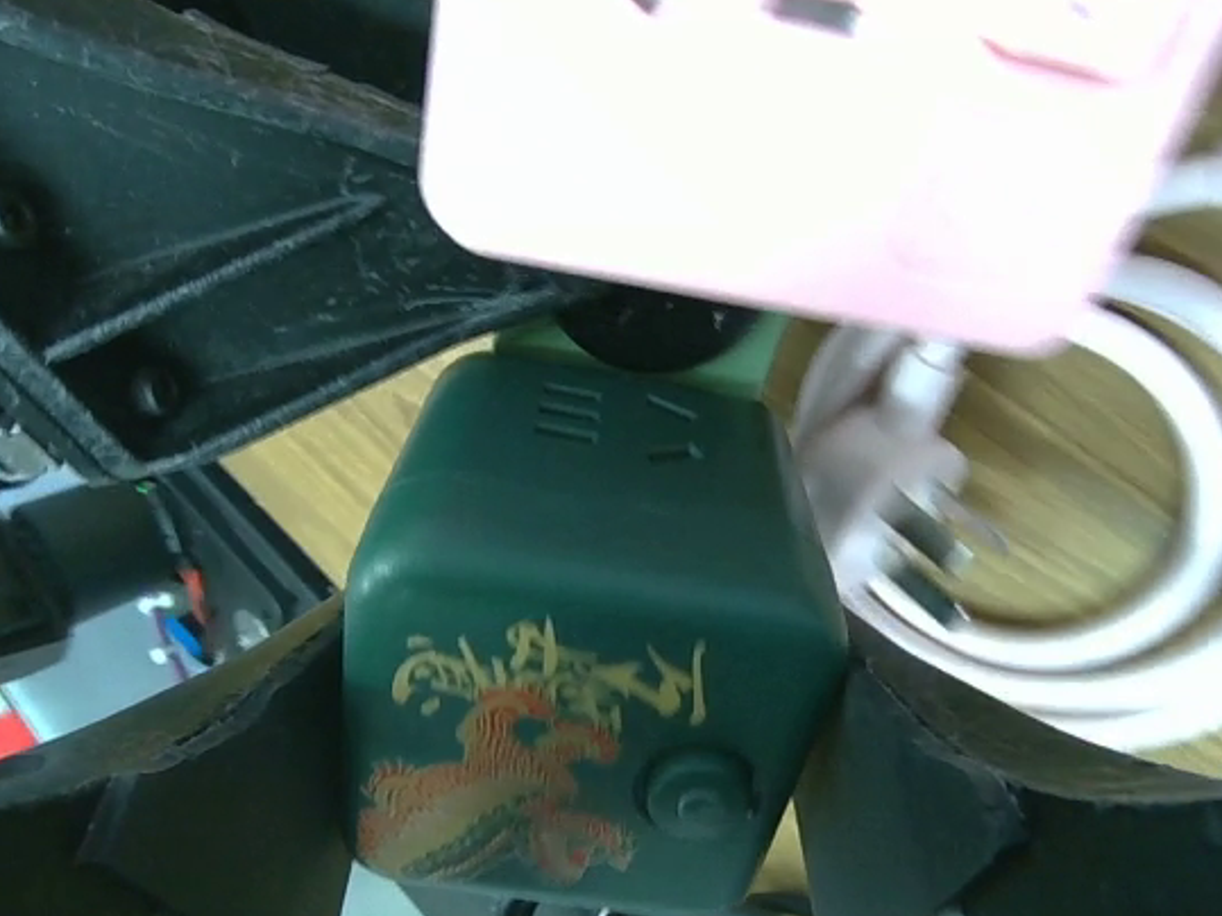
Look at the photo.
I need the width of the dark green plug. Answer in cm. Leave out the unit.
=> 5.6
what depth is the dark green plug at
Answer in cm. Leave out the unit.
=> 9.6
